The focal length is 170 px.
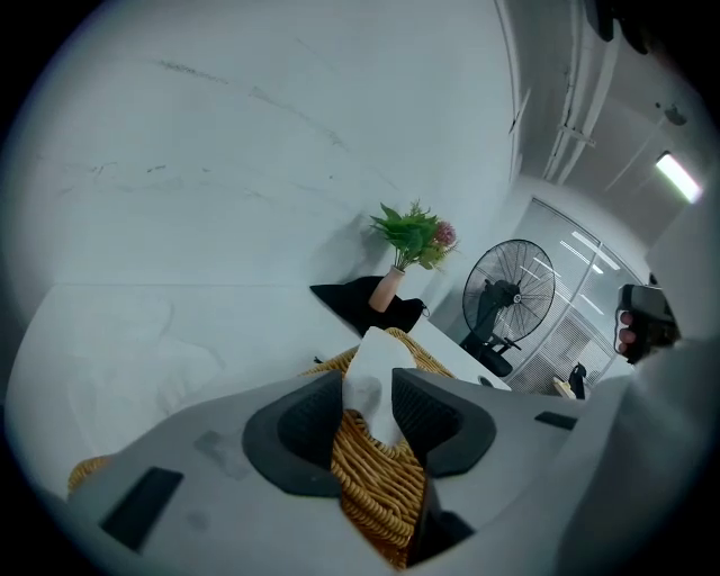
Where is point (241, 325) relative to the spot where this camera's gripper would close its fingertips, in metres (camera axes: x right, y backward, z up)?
(-0.193, -0.114, -0.006)

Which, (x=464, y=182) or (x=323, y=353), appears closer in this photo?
(x=323, y=353)

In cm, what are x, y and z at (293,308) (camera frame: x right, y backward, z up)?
(-13.6, -31.7, -4.3)

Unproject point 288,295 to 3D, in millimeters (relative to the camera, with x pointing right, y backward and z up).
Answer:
(-157, -343, -18)

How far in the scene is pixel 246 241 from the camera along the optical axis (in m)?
0.252

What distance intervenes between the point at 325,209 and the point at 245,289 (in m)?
0.223

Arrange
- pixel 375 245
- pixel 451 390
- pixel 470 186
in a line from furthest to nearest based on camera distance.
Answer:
pixel 470 186, pixel 375 245, pixel 451 390

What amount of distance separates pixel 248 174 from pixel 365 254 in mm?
354

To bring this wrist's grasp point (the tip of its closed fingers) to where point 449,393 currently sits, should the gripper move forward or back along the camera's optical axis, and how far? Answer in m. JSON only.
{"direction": "back", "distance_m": 0.042}

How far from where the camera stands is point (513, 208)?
1677 mm

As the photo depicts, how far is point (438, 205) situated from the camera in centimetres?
61.7

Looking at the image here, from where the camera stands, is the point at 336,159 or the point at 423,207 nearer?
the point at 336,159

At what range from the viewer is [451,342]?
0.522 metres

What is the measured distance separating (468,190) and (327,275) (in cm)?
86.1

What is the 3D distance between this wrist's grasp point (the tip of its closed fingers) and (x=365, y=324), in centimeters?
27.4

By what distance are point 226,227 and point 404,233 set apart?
0.337 m

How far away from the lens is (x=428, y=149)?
39.5cm

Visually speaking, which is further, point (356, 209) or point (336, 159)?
point (356, 209)

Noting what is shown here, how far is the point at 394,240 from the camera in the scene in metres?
0.385

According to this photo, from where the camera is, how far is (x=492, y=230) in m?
1.870

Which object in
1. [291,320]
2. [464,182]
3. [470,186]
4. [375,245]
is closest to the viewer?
[291,320]

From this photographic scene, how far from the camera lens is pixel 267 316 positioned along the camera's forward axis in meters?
0.266

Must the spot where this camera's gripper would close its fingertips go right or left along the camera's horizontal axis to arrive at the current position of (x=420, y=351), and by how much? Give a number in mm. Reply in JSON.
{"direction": "right", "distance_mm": 64}

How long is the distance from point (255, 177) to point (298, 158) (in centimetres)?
7.6

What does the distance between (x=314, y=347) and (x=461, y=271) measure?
2.140 m

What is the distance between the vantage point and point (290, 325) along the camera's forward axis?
279mm

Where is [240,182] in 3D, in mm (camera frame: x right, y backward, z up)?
(-180, -194, 153)
